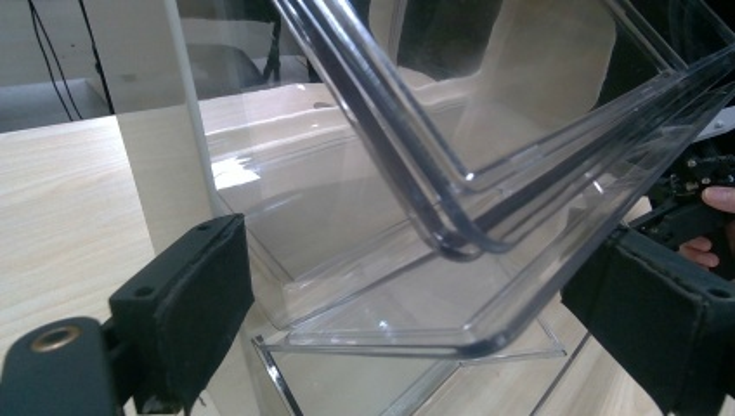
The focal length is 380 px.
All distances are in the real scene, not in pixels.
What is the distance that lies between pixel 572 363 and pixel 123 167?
1.360 ft

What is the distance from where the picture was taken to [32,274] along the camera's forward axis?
25.2 cm

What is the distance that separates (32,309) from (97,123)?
23.5 cm

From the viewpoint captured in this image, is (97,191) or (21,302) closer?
(21,302)

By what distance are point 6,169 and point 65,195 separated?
0.214 feet

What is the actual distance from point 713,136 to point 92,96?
1.56 metres

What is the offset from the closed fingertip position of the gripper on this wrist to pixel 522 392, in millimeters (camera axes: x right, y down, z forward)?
(94, 116, 136)

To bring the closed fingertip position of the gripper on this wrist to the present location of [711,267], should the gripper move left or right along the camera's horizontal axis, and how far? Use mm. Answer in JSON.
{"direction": "right", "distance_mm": 314}

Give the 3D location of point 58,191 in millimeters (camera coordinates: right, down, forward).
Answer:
(-260, -14, 313)

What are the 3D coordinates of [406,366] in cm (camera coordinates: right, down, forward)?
(2.6, 10.5, 24.8)

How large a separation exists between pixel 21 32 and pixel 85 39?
0.491 feet

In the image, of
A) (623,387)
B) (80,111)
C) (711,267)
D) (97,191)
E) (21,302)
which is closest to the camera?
(21,302)

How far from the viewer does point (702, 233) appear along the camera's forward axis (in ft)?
1.08

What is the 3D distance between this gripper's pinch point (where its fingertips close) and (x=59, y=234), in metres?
0.29

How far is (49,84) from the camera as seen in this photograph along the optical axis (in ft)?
3.99

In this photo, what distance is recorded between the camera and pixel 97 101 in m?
1.24

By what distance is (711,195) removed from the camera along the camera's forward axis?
31.3 centimetres

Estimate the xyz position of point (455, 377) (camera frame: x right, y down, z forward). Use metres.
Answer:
(0.058, 0.112, 0.249)

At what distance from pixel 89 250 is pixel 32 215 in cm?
6.4

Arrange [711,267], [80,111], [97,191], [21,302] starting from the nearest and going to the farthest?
1. [21,302]
2. [97,191]
3. [711,267]
4. [80,111]

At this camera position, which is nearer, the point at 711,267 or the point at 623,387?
the point at 623,387

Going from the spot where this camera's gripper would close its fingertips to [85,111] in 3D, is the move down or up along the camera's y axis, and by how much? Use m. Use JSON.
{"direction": "up", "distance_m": 0.316}

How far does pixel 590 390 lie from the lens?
10.18 inches

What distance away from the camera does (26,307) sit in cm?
23.5

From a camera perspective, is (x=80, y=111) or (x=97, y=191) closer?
(x=97, y=191)

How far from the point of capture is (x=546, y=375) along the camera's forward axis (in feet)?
0.86

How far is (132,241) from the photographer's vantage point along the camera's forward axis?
0.942ft
